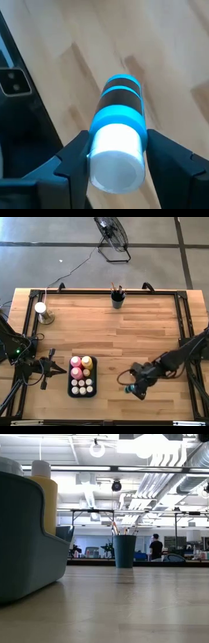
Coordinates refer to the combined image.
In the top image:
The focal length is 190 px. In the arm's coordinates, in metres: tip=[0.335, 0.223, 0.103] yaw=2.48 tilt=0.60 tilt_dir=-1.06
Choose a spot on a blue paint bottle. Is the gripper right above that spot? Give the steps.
Blue paint bottle: at (117, 125)
Going straight down, the gripper lands at: (120, 136)
Error right in the image ~ 0.005 m
Error up in the image ~ 0.010 m
Image right, in the arm's axes = (cos(yaw), sin(yaw)) = (cos(2.48), sin(2.48)) = (-0.789, 0.614)
Image up, in the arm's axes = (-sin(yaw), cos(yaw)) = (-0.614, -0.789)
Move = error right * image right + error up * image up = 0.005 * (-0.789, 0.614) + 0.010 * (-0.614, -0.789) = (-0.010, -0.005) m
Target = tip + move = (0.335, 0.223) + (-0.010, -0.005) = (0.325, 0.218) m
Distance to move = sqrt((-0.010)**2 + (-0.005)**2) = 0.011 m
Lined up (within 0.02 m)? 0.011 < 0.02, so yes
